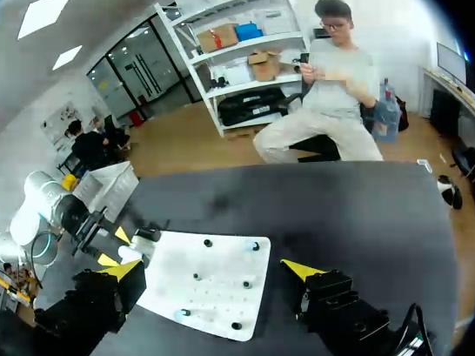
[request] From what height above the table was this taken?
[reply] 26.0 centimetres
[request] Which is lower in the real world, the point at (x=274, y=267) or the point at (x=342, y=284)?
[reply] the point at (x=274, y=267)
